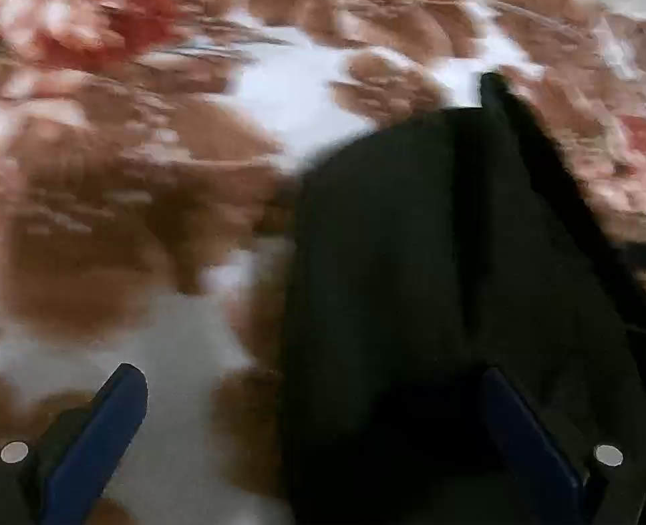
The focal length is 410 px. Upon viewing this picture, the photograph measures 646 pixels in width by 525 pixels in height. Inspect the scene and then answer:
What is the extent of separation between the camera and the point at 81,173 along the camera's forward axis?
0.491ft

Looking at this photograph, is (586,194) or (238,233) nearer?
(238,233)

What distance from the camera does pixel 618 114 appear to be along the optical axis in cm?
33.5

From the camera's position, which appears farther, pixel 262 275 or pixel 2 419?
pixel 262 275

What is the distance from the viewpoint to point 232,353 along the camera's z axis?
0.139m

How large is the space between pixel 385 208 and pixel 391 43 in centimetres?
18.0

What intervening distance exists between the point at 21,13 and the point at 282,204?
0.225 meters

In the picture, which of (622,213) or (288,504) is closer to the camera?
(288,504)

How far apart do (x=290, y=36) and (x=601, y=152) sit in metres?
0.278

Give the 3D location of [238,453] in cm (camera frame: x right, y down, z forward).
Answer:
(-2.7, 6.1, 11.9)

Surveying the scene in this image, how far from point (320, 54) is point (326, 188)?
0.134 m

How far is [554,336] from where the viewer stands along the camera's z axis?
0.127 meters

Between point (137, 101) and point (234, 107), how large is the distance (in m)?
0.050

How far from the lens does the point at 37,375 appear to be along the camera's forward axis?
11.3cm

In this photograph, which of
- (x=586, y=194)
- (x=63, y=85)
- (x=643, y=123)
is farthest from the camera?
(x=643, y=123)

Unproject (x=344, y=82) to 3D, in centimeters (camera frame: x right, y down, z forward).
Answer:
(1.3, -10.7, 22.8)

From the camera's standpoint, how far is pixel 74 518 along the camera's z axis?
6.2cm

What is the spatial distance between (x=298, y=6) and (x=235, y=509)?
0.956ft

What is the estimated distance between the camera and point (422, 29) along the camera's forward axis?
0.270 m

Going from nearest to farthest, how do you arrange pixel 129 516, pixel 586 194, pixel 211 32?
pixel 129 516 → pixel 211 32 → pixel 586 194

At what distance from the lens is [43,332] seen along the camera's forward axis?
0.400 ft

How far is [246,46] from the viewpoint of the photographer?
0.727 ft

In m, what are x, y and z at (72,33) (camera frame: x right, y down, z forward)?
(-0.148, -0.135, 0.182)
